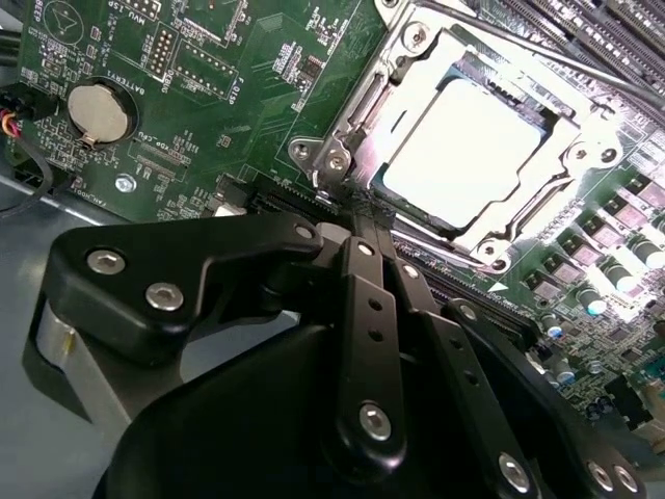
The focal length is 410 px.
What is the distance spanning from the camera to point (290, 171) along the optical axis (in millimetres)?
153

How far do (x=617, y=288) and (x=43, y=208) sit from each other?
226 millimetres

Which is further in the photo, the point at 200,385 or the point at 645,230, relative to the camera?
the point at 645,230

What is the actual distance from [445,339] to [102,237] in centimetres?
7.3

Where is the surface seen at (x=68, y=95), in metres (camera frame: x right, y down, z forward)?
(-0.091, -0.053, 0.141)

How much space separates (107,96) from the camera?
0.442 feet

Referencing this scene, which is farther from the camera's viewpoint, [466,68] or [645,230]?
[645,230]

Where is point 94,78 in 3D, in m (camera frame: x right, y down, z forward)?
(-0.080, -0.057, 0.138)

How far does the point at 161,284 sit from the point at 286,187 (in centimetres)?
8.9

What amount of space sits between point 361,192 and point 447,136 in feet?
0.115

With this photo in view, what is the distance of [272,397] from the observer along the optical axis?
2.68 inches

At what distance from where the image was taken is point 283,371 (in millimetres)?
74

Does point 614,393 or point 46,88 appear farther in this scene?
point 614,393

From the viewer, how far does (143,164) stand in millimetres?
154

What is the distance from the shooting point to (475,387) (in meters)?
0.080

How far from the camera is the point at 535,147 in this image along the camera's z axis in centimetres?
13.8

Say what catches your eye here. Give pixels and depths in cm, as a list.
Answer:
- cpu cover (582,141): 13.8 cm
- thin locking lever (497,31): 12.3 cm

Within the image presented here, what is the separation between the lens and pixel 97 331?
6.8 centimetres
